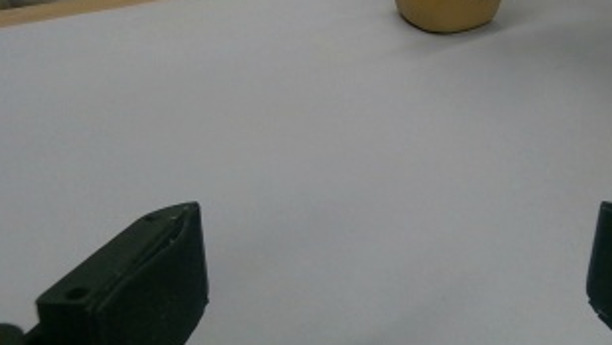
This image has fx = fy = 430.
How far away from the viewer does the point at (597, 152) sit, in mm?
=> The point at (597, 152) sits about 220 mm away.
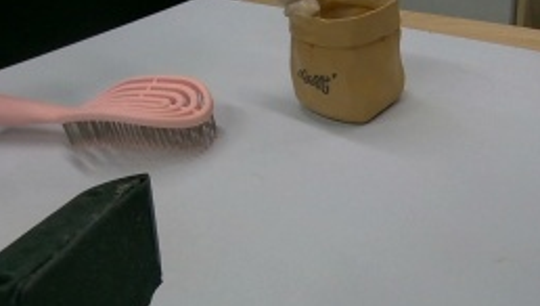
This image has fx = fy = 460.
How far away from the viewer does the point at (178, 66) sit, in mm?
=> The point at (178, 66) sits about 487 mm away.
